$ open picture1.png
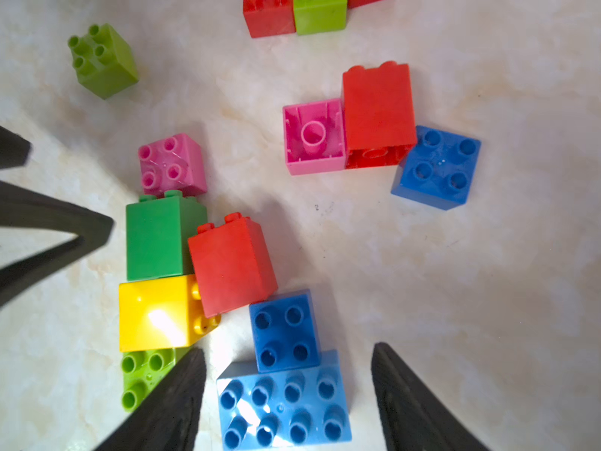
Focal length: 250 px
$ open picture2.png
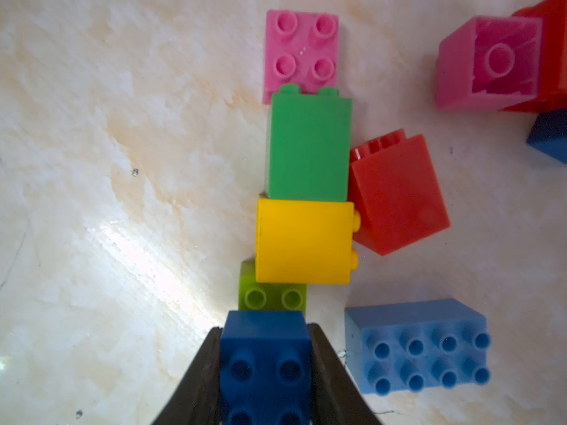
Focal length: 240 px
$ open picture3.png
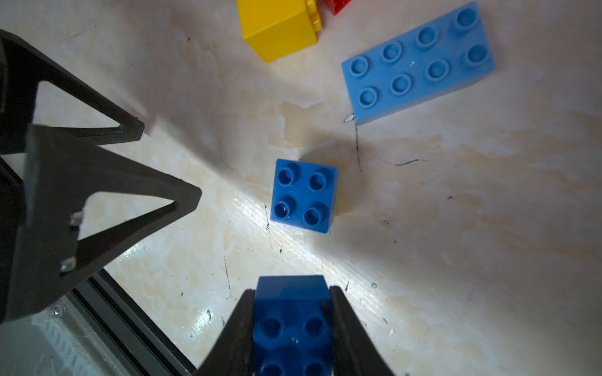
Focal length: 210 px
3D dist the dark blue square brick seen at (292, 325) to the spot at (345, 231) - 2.9 inches
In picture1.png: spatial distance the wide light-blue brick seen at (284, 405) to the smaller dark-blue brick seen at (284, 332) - 1.3 inches
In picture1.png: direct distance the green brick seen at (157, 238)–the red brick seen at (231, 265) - 1.7 inches
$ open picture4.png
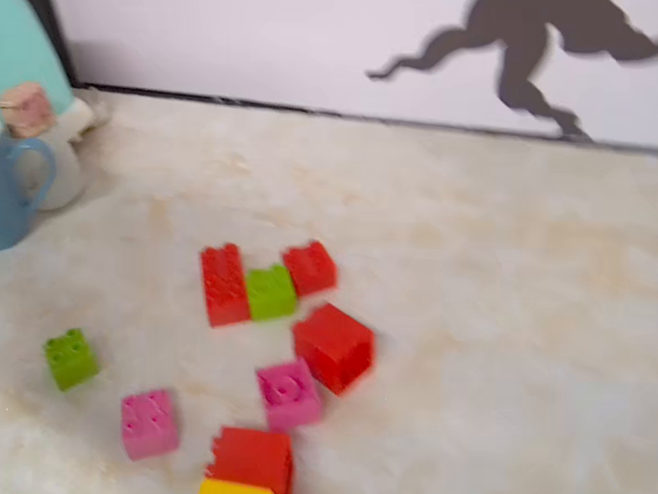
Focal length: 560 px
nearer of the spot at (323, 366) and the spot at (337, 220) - The spot at (323, 366)
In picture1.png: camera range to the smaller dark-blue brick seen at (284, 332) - 5.2 inches
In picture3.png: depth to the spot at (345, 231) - 5.5 inches
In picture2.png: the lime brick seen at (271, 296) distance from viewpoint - 4.2 inches
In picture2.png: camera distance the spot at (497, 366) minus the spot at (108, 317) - 1.3 inches
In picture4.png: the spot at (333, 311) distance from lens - 14.9 inches
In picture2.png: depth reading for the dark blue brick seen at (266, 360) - 3.2 inches
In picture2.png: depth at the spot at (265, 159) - 4.8 inches
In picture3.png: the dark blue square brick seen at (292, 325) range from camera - 3.1 inches
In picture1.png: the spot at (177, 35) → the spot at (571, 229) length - 10.6 inches
